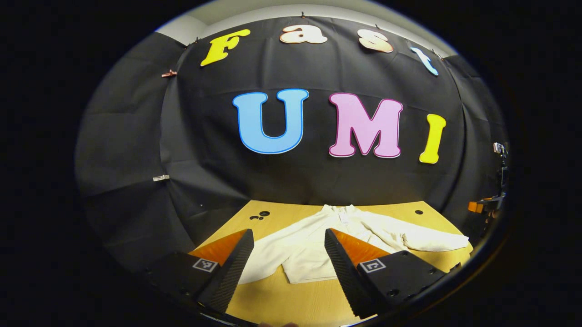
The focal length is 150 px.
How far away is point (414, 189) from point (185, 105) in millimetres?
1351

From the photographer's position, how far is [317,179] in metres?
0.674

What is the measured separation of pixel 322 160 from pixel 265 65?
556mm

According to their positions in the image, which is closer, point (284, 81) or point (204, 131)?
point (284, 81)

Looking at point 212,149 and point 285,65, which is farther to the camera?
point 212,149

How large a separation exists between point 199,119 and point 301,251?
0.822 metres

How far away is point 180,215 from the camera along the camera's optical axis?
23.14 inches

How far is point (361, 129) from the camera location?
0.522 metres

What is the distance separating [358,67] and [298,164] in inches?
22.73

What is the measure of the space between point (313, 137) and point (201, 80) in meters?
0.695

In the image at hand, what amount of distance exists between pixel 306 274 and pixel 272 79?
0.804 m

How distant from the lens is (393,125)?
47.4cm

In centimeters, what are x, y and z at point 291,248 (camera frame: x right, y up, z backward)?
(0.2, -30.5, -41.4)

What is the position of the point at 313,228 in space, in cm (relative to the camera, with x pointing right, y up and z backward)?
(8.8, -27.6, -52.9)

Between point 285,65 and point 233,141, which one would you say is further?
point 233,141

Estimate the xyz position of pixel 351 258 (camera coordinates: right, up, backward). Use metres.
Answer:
(0.046, -0.078, -0.083)

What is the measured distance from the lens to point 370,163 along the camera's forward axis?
57.1 cm

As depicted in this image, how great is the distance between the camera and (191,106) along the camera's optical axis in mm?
596

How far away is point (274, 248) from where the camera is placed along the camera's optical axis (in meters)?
0.427

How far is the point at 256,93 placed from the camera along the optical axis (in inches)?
21.46

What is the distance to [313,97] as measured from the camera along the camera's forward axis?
0.521 m
